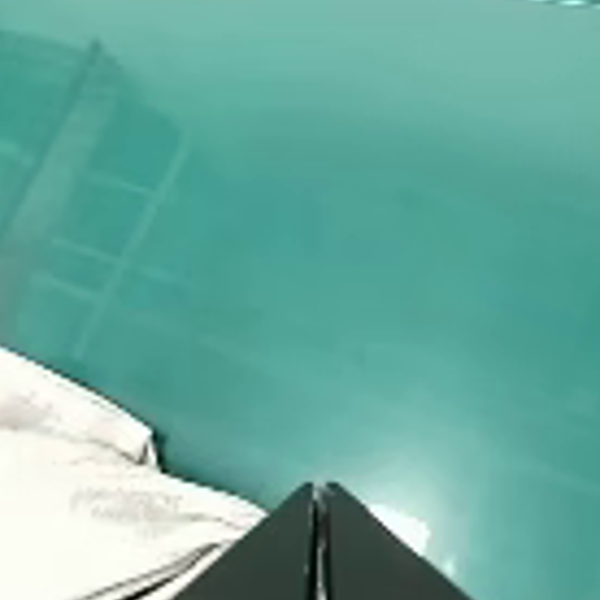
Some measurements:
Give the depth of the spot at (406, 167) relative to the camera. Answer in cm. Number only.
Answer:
64.6
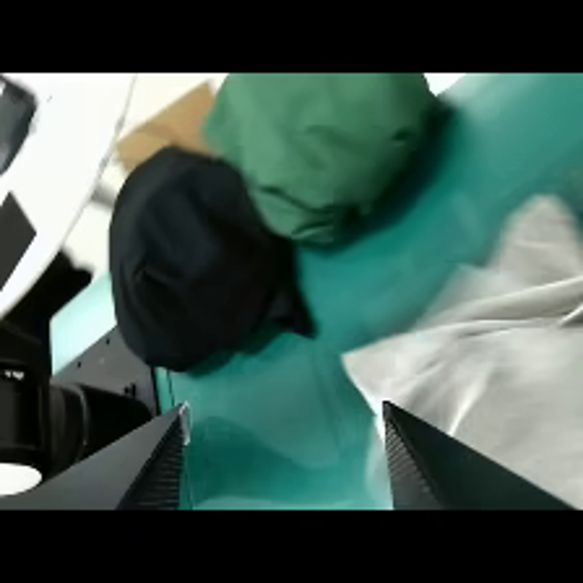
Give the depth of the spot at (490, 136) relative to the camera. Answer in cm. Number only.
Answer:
40.1
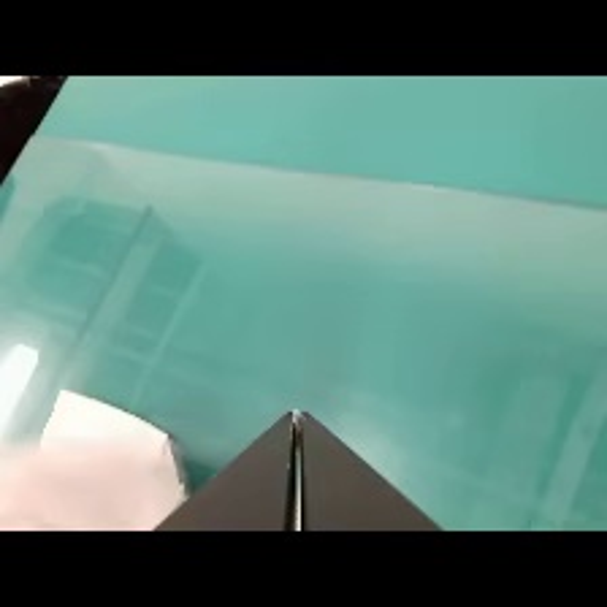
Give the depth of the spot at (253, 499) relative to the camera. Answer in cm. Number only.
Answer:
11.4
